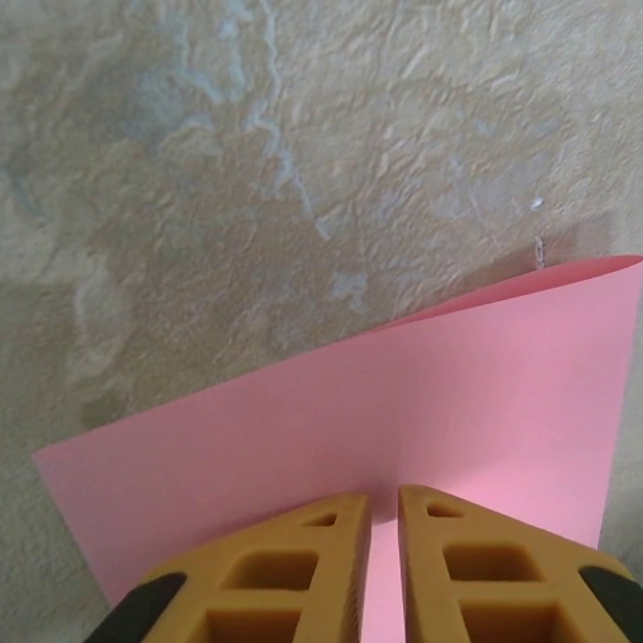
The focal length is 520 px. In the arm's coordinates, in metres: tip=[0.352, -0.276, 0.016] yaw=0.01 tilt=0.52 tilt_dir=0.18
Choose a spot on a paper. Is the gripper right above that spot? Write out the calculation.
Paper: at (485, 389)
Going straight down, the gripper lands at: (376, 508)
Offset right in the picture ≈ 0.022 m
Offset up in the picture ≈ 0.019 m
Picture right, in the arm's axes = (cos(yaw), sin(yaw)) = (cos(0.01), sin(0.01)) = (1.000, 0.010)
Picture up, in the arm's axes = (-sin(yaw), cos(yaw)) = (-0.010, 1.000)
Move = offset right × picture right + offset up × picture up = 0.022 × (1.000, 0.010) + 0.019 × (-0.010, 1.000) = (0.022, 0.019) m
Target = tip + move = (0.352, -0.276) + (0.022, 0.019) = (0.374, -0.257) m
Length of the move = √(0.022² + 0.019²) = 0.029 m
Lined up (within 0.02 m)? 0.029 ≥ 0.02, so no
